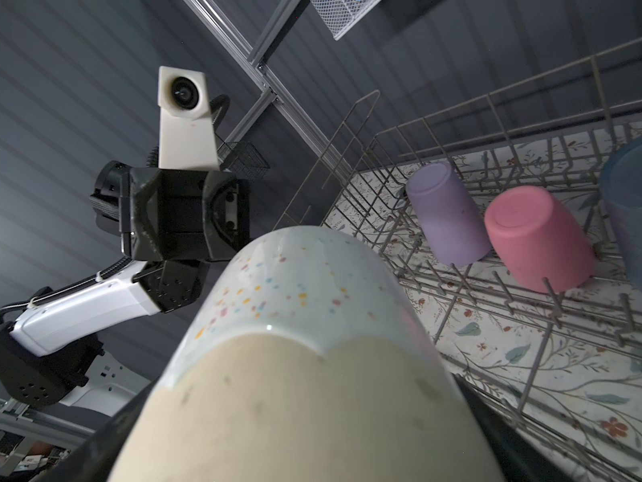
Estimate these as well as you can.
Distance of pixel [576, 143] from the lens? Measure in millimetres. roughly 448 mm
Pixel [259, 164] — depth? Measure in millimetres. roughly 764 mm
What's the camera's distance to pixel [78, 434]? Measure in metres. roughly 0.644 m
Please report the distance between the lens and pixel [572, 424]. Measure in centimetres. roughly 28.0 cm
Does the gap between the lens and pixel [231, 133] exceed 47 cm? yes
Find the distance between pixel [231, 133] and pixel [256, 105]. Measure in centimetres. roughly 11.4 cm
